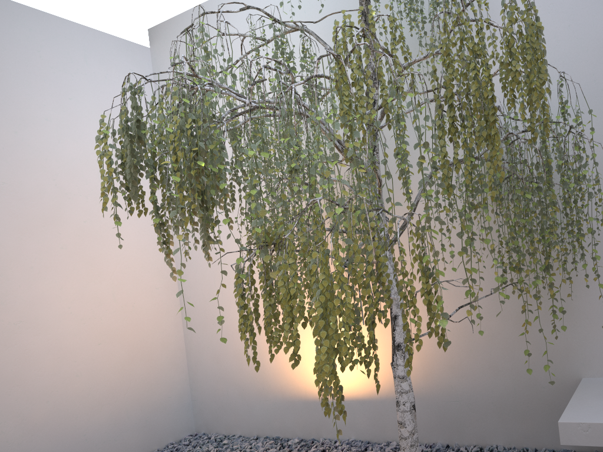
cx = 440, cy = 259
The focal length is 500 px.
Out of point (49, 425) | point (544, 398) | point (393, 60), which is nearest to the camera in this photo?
point (393, 60)

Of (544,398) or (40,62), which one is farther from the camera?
(40,62)

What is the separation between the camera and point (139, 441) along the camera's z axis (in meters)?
3.70

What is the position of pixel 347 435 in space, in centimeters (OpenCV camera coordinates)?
(-63, 124, 347)

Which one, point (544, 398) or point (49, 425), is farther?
point (49, 425)

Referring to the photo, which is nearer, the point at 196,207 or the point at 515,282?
the point at 196,207

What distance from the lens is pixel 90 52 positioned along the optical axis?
366 centimetres

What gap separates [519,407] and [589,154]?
1504 millimetres

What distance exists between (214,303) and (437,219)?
2917 millimetres

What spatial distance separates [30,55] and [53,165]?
74 cm

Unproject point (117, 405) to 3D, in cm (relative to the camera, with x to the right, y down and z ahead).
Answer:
(-232, 106, 358)

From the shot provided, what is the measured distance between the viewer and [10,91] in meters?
3.18

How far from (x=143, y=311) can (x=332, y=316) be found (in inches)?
122

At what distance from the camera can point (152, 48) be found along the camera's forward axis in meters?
4.09

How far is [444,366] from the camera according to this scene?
3.13 metres

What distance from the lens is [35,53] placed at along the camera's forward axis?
10.9 feet

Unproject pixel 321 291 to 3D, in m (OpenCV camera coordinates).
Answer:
(-0.35, 0.09, 1.45)

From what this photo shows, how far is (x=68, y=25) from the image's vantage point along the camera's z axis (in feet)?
11.6

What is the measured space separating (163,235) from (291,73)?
0.85 m

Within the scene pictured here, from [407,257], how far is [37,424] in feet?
8.36

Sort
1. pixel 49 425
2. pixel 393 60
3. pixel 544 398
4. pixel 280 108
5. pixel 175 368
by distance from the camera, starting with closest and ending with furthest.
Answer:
pixel 280 108, pixel 393 60, pixel 544 398, pixel 49 425, pixel 175 368

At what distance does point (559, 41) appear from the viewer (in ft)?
8.95

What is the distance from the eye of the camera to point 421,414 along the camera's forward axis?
3217 millimetres
